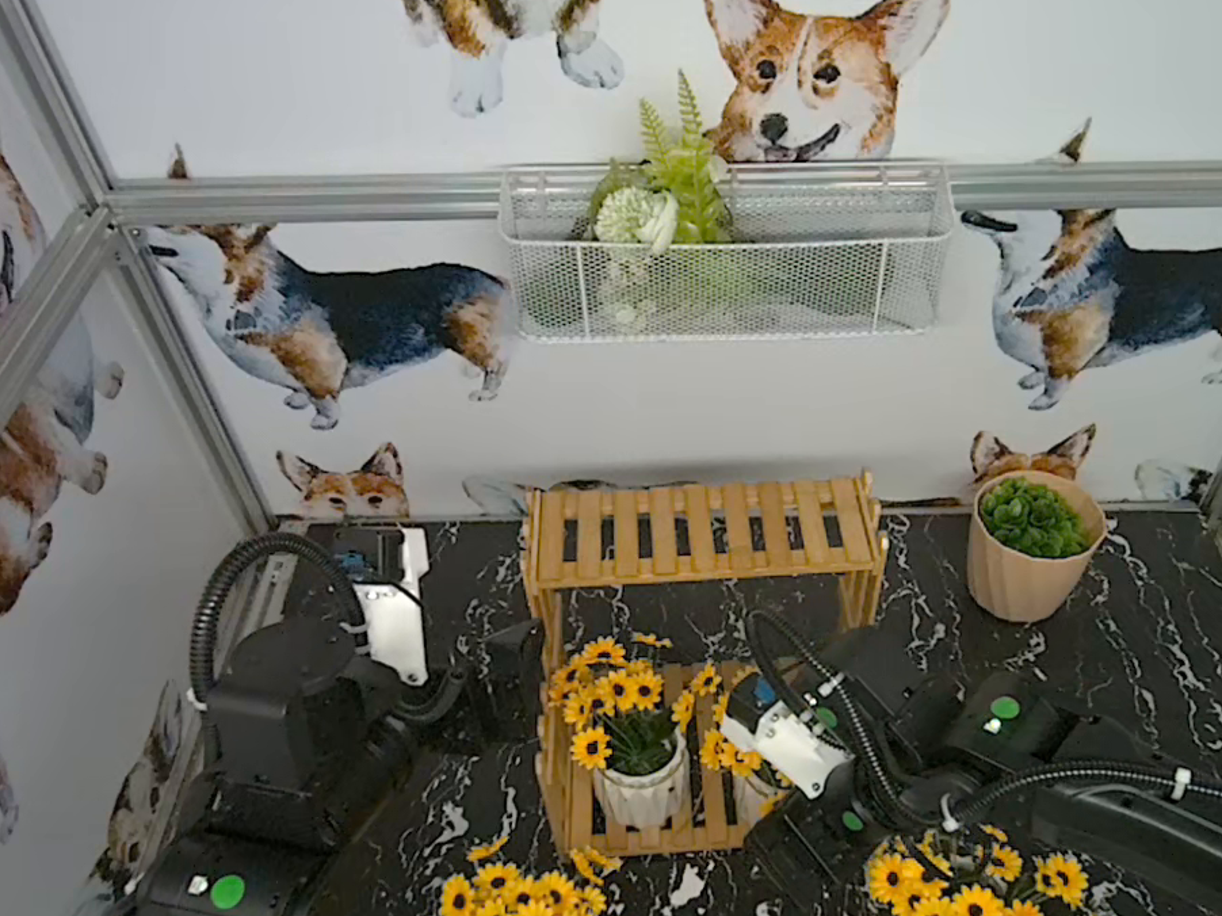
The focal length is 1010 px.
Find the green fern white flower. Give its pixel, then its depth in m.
(675, 194), 0.835 m
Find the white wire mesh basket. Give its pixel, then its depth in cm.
(846, 248), 86.0 cm
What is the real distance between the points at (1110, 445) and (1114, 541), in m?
0.12
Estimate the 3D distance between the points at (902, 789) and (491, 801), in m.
0.54
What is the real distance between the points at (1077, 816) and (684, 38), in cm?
71.4
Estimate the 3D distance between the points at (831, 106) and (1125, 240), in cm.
34.1
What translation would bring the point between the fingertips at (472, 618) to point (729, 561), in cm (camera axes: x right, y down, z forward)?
17.9, -4.4, 13.6
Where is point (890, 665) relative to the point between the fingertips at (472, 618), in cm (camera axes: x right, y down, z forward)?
26.9, 2.7, -8.2
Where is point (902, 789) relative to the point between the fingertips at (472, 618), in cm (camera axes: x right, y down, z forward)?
27.1, 9.6, -11.0
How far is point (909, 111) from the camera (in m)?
0.91
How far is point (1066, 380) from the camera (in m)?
1.15
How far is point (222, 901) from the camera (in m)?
0.46
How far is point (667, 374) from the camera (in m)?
1.13
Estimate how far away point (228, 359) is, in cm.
108.9
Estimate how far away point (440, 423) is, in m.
1.18
